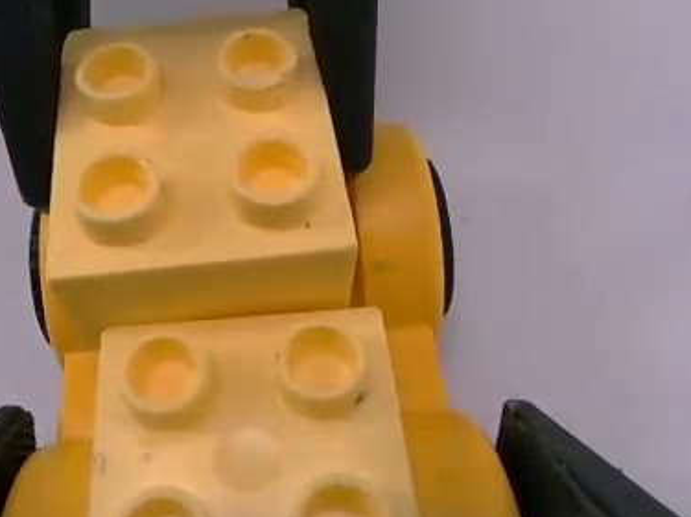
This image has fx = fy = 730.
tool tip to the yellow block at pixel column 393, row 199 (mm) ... 37
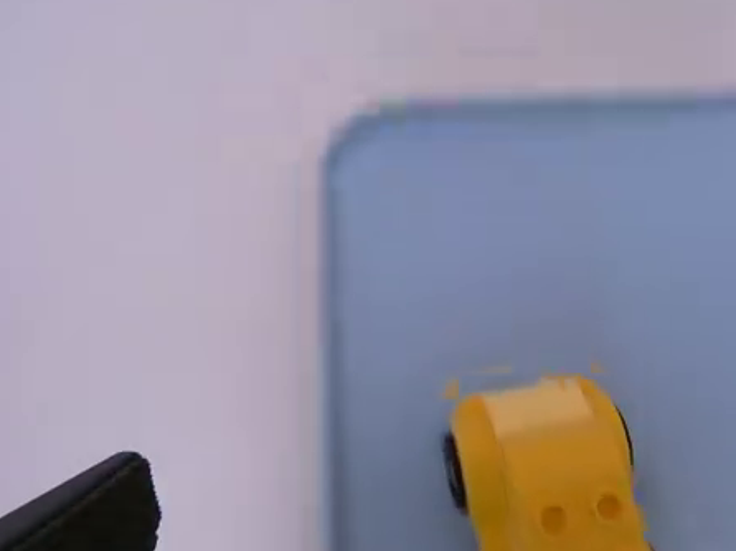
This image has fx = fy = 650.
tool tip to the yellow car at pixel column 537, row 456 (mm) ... 90
